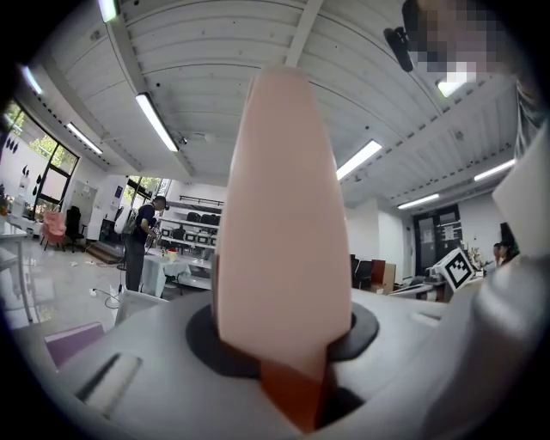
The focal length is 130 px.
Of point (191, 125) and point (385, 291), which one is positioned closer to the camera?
point (191, 125)

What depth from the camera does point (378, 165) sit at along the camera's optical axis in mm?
2019

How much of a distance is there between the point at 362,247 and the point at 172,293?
483.1 cm

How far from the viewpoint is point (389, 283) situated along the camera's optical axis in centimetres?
264.8

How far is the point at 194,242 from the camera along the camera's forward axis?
2483 millimetres

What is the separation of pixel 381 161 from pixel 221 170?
3593mm

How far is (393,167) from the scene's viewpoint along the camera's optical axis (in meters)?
2.049

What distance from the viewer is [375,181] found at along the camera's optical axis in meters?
2.681

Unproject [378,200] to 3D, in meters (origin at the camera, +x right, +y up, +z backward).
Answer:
(2.980, 0.511, -3.250)

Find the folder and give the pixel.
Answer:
(284, 216)

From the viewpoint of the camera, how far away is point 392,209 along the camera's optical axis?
339.2cm

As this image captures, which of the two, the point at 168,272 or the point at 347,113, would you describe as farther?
the point at 168,272

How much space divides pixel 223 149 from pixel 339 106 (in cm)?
214.5

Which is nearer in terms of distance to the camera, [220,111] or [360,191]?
[220,111]

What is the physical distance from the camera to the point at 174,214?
6.739 metres

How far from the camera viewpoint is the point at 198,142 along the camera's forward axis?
6.795 feet

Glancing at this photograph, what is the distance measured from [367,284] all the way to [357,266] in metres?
0.509

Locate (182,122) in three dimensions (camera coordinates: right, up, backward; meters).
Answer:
(-1.579, 1.590, -1.569)
